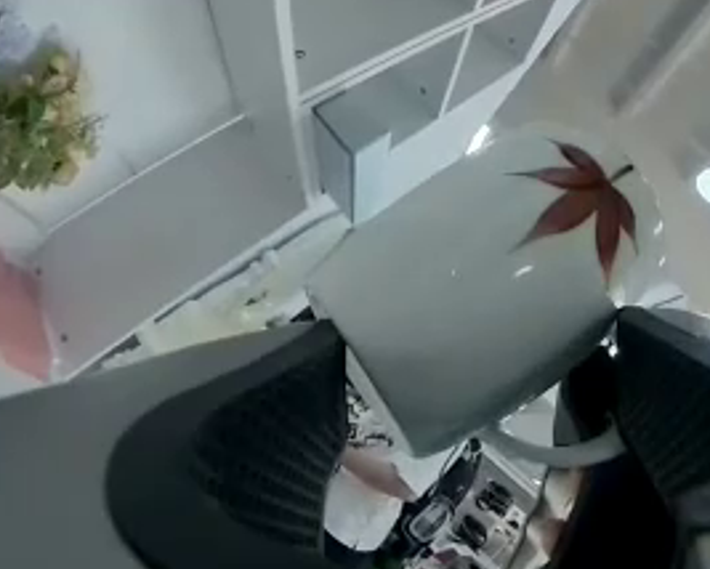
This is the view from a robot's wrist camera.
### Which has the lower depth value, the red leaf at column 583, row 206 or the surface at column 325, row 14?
The red leaf at column 583, row 206

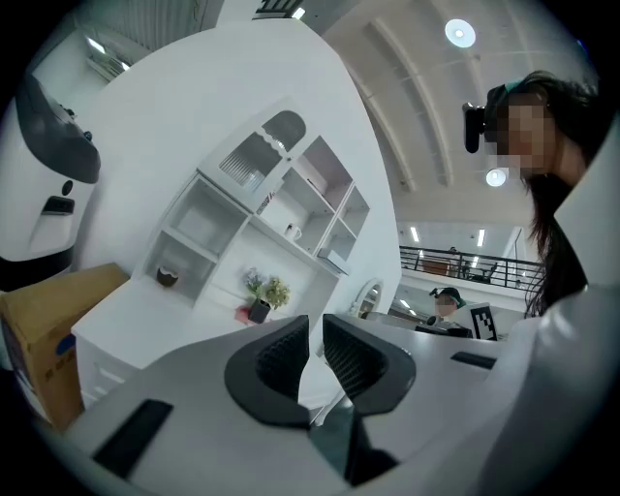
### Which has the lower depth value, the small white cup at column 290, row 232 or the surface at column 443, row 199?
The small white cup at column 290, row 232

